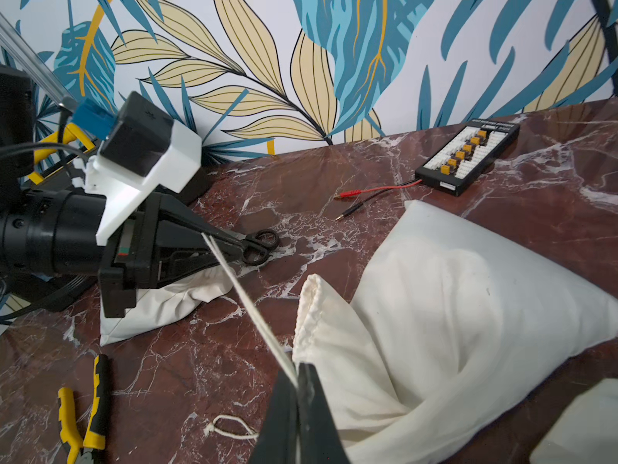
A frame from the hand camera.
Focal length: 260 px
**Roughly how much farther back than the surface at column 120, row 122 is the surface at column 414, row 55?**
The distance from the camera to the surface at column 414, row 55 exceeds that to the surface at column 120, row 122 by 300 mm.

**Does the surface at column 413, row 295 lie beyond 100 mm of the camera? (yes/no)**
yes

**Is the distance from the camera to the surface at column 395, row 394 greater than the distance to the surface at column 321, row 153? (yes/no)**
no

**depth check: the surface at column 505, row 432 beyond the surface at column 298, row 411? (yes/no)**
yes

